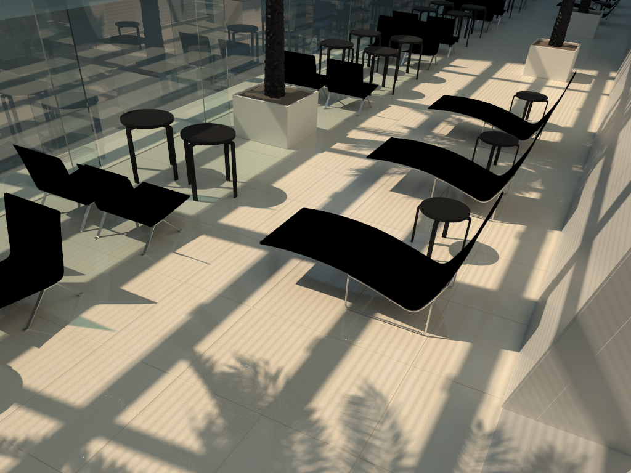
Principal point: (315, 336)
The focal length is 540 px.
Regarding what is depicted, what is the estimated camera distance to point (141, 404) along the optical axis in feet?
13.8

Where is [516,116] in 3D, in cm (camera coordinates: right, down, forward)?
(346, -378, 924)

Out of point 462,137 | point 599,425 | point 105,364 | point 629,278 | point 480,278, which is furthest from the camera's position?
point 462,137

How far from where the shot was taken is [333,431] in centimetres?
408

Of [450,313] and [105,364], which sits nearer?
[105,364]

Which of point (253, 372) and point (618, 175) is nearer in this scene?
point (253, 372)

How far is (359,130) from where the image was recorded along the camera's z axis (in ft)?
30.4

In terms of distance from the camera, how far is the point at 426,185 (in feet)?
25.0

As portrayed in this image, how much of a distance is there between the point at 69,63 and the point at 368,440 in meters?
5.42

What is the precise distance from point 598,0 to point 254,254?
2233 cm

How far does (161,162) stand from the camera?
7.81 m

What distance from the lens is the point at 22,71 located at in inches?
236

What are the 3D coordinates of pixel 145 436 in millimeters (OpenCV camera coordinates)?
(-1250, 736, 3957)

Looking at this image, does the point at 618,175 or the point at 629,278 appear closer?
the point at 629,278

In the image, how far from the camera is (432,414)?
426 centimetres

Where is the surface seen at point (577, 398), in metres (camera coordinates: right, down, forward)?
(1.94, 0.46, 3.98)

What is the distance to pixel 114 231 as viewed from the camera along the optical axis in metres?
6.22

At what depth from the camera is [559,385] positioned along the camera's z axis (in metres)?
3.99

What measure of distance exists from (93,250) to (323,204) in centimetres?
289

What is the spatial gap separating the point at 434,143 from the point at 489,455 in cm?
650

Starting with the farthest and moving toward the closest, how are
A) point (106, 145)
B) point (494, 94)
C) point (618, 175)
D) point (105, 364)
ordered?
point (494, 94) > point (106, 145) > point (618, 175) > point (105, 364)

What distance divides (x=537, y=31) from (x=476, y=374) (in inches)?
675

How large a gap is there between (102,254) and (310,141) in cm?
434
